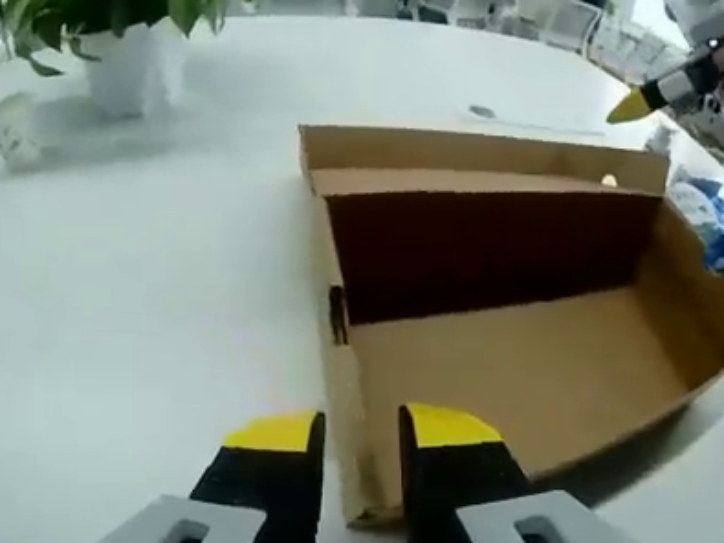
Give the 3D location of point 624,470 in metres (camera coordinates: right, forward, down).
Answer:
(0.174, 0.190, 0.137)

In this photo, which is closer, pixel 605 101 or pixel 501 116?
pixel 501 116

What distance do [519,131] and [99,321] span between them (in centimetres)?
52.9

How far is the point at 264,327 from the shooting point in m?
0.24

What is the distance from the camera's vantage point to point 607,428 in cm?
20.9

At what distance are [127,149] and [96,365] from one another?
269 millimetres

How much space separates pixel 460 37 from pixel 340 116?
2.032 feet

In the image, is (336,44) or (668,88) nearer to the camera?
(668,88)

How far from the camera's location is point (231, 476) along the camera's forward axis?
0.07 meters

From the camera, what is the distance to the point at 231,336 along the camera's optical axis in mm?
236

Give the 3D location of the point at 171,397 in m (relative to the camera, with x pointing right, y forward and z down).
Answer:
(-0.112, 0.203, 0.077)

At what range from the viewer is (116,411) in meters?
0.19

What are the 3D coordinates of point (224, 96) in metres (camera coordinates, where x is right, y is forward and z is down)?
(-0.185, 0.460, -0.232)

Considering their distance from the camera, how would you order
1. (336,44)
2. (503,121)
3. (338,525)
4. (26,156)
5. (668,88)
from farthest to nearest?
(336,44)
(503,121)
(26,156)
(668,88)
(338,525)

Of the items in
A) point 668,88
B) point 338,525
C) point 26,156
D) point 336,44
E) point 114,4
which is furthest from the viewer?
point 336,44

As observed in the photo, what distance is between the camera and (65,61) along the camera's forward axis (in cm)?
58.5

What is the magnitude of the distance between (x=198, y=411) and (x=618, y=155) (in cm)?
41.2

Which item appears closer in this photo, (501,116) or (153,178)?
(153,178)

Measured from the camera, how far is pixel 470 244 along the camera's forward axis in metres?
0.24

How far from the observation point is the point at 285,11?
5.055ft

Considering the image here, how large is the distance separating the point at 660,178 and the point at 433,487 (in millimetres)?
338

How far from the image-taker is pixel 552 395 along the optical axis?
225 millimetres

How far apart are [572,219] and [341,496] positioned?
0.23 meters
